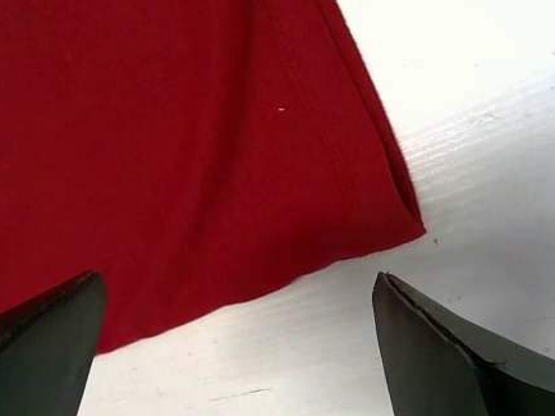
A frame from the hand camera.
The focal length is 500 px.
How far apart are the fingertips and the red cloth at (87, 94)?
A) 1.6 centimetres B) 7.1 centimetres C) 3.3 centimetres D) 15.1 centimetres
D
